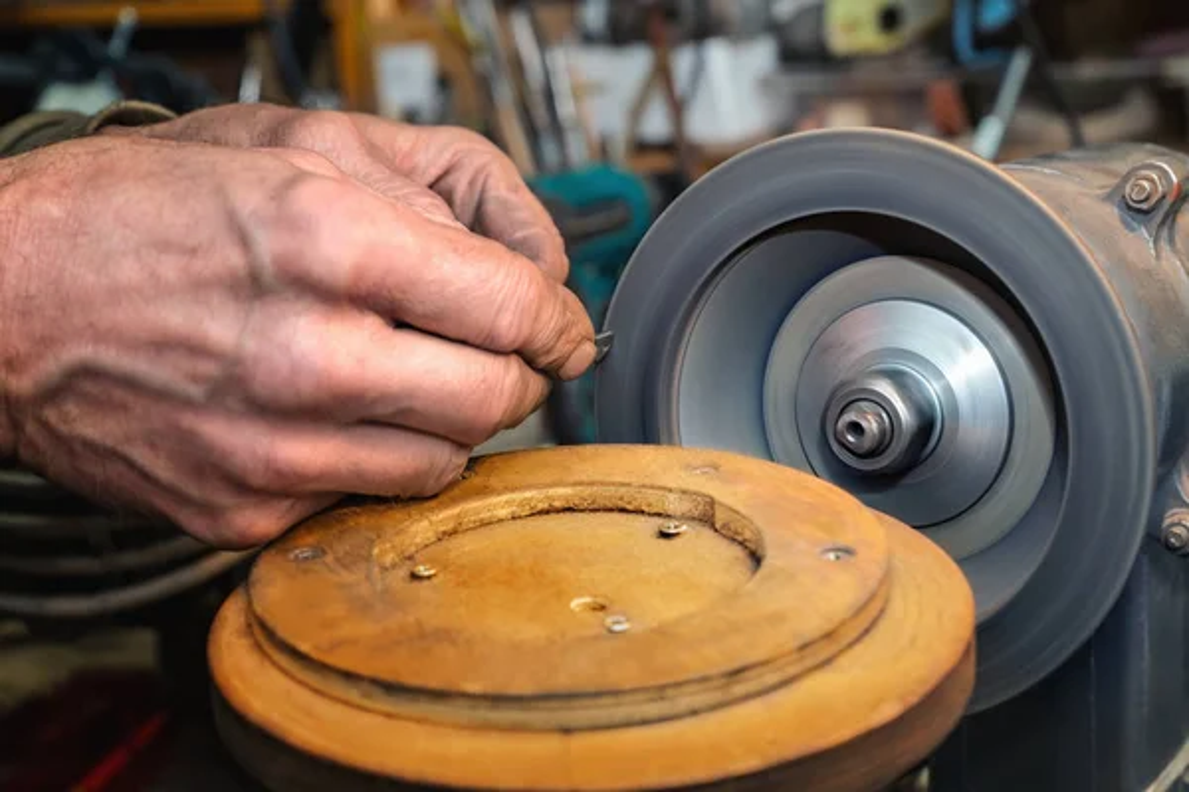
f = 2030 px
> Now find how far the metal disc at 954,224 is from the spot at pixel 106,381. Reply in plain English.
That's roughly 0.225 meters.
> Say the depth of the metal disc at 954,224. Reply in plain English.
Close to 0.544 meters.
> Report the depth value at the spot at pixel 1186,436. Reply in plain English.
The depth is 0.561 meters.
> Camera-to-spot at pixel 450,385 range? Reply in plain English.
Looks like 0.504 meters.
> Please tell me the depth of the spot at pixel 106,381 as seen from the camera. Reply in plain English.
Somewhere near 0.508 meters.
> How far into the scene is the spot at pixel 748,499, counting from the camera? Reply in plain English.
About 0.512 meters from the camera.
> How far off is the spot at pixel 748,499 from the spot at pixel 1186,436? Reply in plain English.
~0.135 meters
